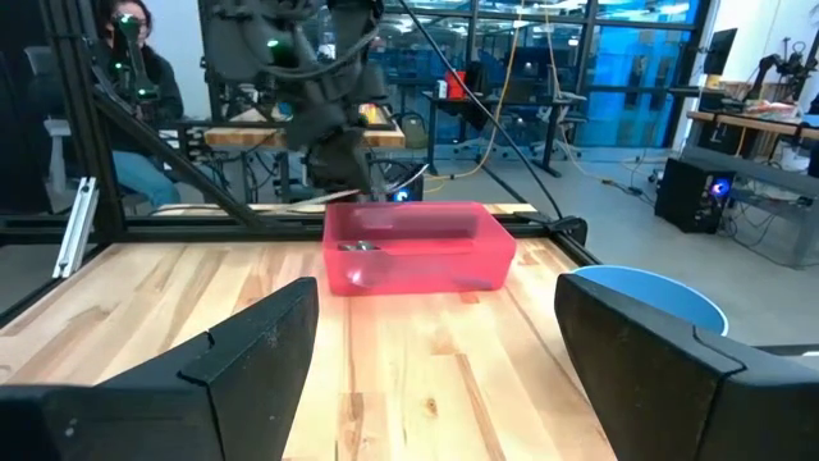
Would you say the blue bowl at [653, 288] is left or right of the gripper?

right

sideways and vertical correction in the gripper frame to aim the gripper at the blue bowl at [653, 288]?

Right by 26.3 centimetres, down by 17.1 centimetres

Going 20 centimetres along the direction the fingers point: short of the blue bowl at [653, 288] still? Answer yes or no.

Yes

